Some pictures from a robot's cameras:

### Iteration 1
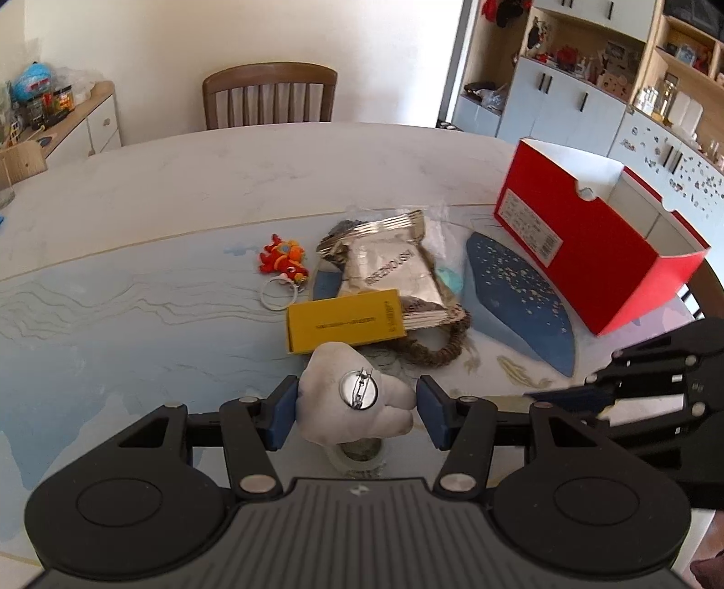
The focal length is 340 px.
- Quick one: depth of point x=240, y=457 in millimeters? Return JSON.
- {"answer_mm": 67}
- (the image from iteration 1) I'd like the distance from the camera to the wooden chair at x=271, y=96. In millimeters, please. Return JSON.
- {"answer_mm": 1012}

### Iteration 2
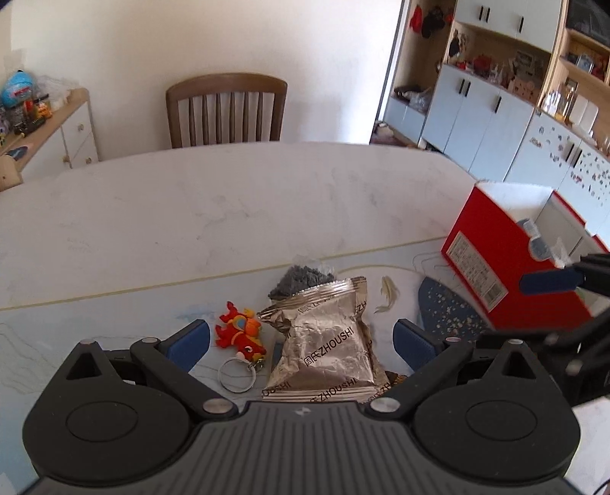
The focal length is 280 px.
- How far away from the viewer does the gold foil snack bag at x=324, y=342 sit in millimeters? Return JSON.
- {"answer_mm": 201}

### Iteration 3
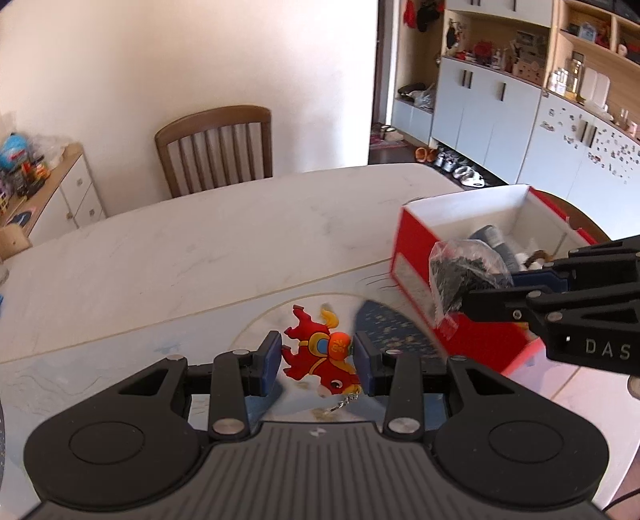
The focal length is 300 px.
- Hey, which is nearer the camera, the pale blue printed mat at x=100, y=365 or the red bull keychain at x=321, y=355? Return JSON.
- {"answer": "red bull keychain"}
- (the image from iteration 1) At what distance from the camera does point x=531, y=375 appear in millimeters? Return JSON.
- {"answer_mm": 244}
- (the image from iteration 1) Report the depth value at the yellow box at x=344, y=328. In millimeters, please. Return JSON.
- {"answer_mm": 207}

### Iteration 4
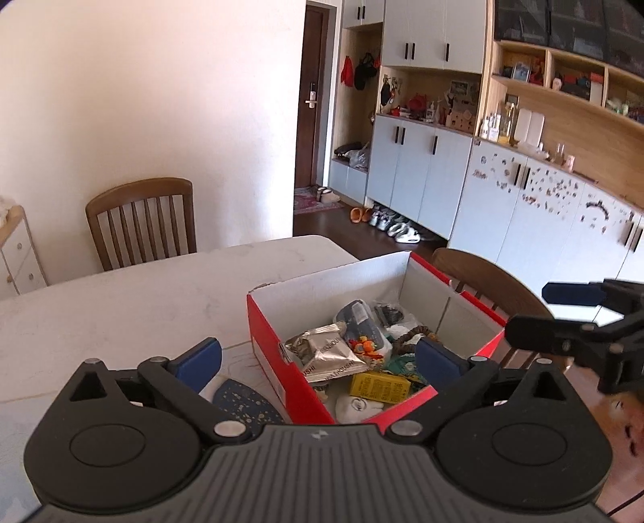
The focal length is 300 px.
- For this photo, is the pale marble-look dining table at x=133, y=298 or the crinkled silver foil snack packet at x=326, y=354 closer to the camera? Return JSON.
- {"answer": "crinkled silver foil snack packet"}
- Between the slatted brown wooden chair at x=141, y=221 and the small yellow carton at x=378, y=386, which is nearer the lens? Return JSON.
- {"answer": "small yellow carton"}
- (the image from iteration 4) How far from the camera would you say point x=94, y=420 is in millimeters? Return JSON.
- {"answer_mm": 51}
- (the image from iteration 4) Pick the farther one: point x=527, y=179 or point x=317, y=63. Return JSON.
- {"answer": "point x=317, y=63"}
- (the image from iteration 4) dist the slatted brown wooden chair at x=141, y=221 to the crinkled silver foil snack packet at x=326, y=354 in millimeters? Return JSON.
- {"answer_mm": 1086}
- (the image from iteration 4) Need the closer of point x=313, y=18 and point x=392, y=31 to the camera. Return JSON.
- {"answer": "point x=392, y=31"}
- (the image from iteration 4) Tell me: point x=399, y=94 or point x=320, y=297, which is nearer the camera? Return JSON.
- {"answer": "point x=320, y=297"}
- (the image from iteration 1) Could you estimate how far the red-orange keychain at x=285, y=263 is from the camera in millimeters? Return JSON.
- {"answer_mm": 281}
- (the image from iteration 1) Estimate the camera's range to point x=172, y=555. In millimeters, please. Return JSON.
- {"answer_mm": 36}
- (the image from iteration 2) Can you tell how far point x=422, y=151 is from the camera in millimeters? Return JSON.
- {"answer_mm": 607}
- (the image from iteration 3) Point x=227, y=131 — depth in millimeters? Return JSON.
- {"answer_mm": 1064}
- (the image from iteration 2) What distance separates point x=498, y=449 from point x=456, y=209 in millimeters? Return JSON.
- {"answer_mm": 479}
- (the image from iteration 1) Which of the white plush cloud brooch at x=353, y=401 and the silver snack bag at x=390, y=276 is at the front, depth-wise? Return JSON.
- {"answer": "white plush cloud brooch"}
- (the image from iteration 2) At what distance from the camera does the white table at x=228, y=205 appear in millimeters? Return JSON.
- {"answer_mm": 360}
